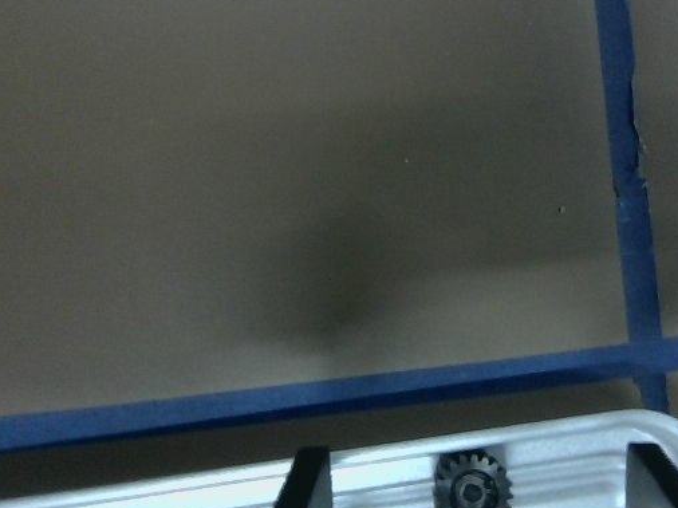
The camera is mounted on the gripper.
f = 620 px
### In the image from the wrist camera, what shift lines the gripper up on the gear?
0.0cm left and 0.7cm down in the gripper's frame.

